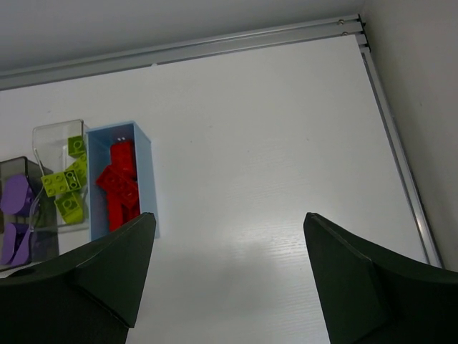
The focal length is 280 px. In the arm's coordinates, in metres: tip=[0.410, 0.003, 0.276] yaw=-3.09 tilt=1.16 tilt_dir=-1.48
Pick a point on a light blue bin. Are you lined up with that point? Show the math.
Light blue bin: at (101, 137)
Going straight down, the gripper lands at: (248, 247)
Error right in the picture ≈ -0.220 m
Error up in the picture ≈ 0.162 m
Picture right, in the arm's axes = (cos(yaw), sin(yaw)) = (cos(-3.09), sin(-3.09)) = (-0.999, -0.052)
Picture up, in the arm's axes = (-sin(yaw), cos(yaw)) = (0.052, -0.999)
Move = error right × picture right + error up × picture up = -0.220 × (-0.999, -0.052) + 0.162 × (0.052, -0.999) = (0.228, -0.150) m
Target = tip + move = (0.410, 0.003) + (0.228, -0.150) = (0.638, -0.147) m
Length of the move = √(0.228² + (-0.150)²) = 0.273 m
Lined up (within 0.02 m)? 0.273 ≥ 0.02, so no
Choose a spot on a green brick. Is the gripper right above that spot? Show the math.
Green brick: at (69, 204)
Going straight down, the gripper lands at: (248, 247)
Error right in the picture ≈ -0.280 m
Error up in the picture ≈ 0.067 m
Picture right, in the arm's axes = (cos(yaw), sin(yaw)) = (cos(-3.09), sin(-3.09)) = (-0.999, -0.052)
Picture up, in the arm's axes = (-sin(yaw), cos(yaw)) = (0.052, -0.999)
Move = error right × picture right + error up × picture up = -0.280 × (-0.999, -0.052) + 0.067 × (0.052, -0.999) = (0.283, -0.052) m
Target = tip + move = (0.410, 0.003) + (0.283, -0.052) = (0.693, -0.049) m
Length of the move = √(0.283² + (-0.052)²) = 0.288 m
Lined up (within 0.02 m)? 0.288 ≥ 0.02, so no
